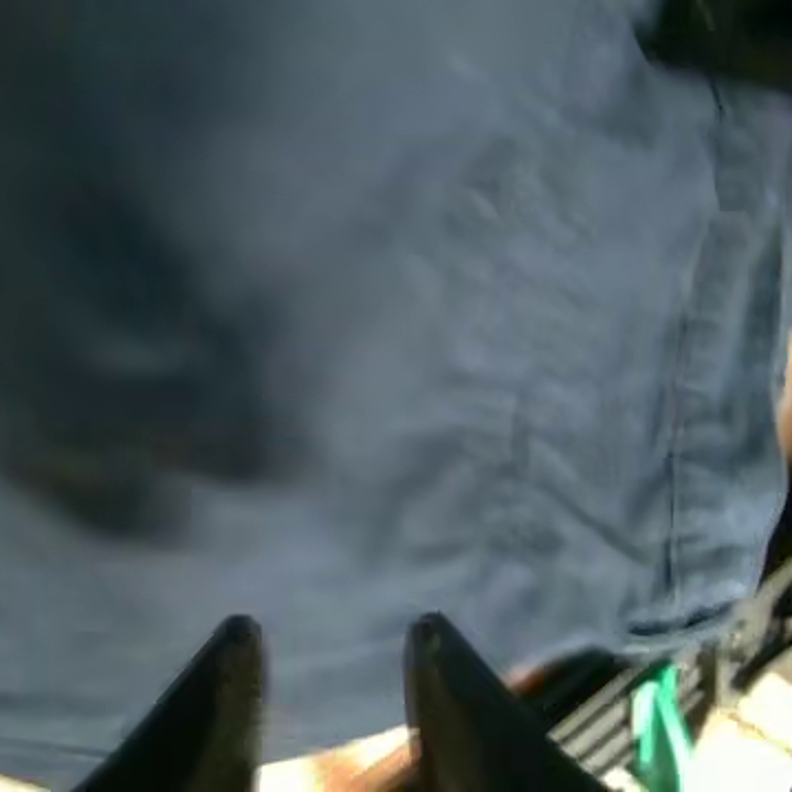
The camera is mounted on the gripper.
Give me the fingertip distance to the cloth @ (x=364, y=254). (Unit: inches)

4.0in

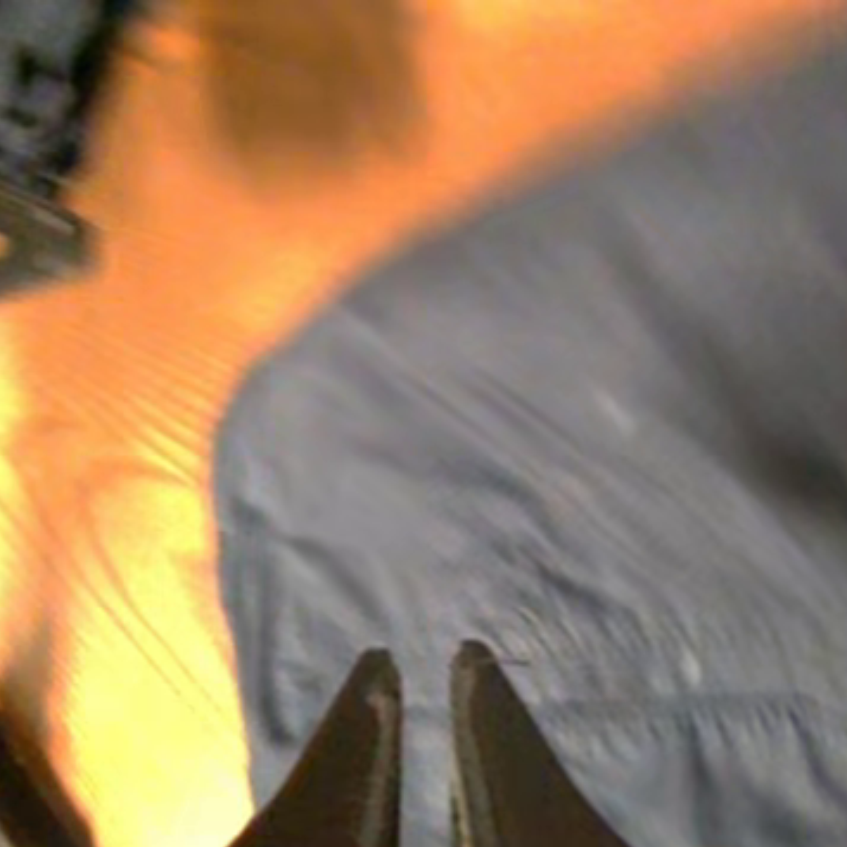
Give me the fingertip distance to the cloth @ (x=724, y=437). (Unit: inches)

4.7in

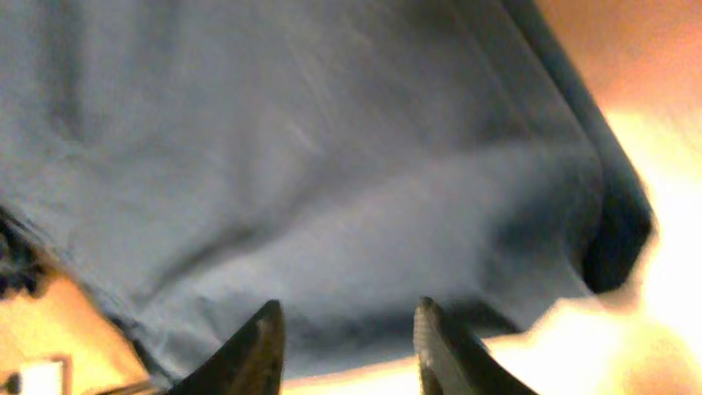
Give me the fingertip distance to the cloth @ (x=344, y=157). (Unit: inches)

3.5in

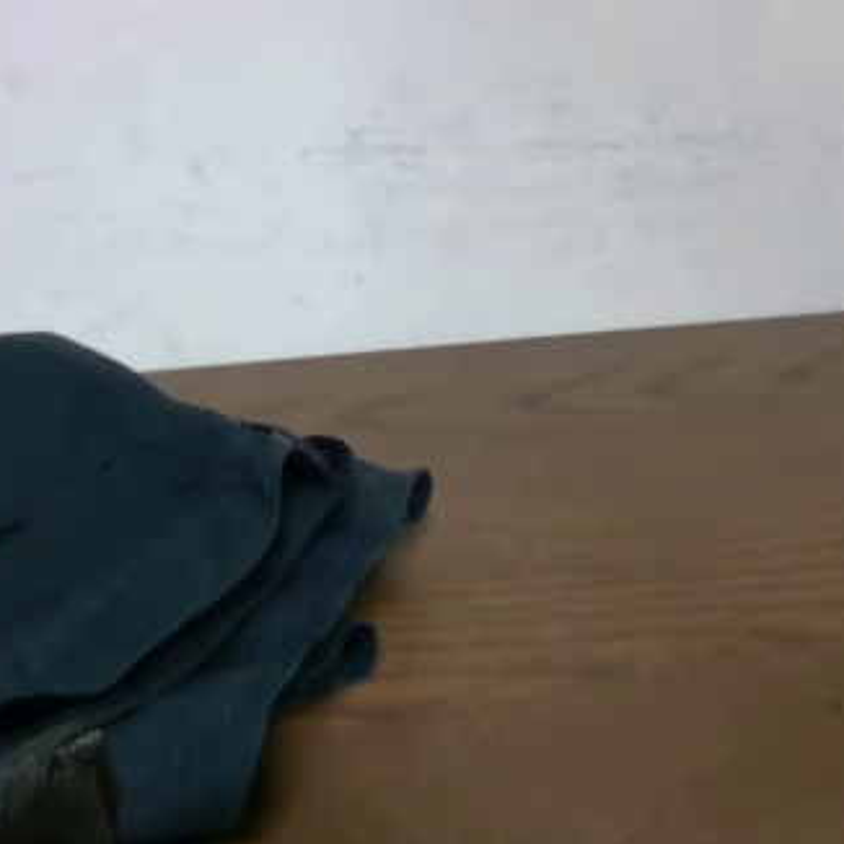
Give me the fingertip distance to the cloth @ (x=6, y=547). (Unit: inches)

10.7in

